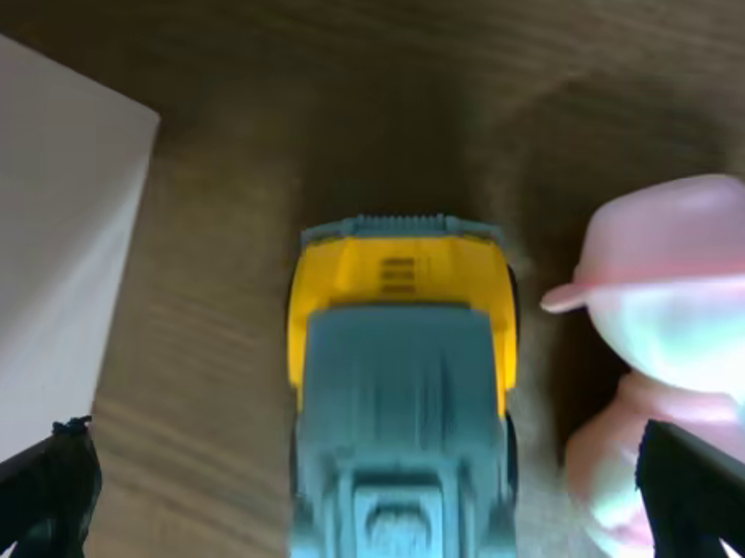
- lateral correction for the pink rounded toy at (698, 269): Right.
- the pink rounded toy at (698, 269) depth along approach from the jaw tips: 3.4 cm.
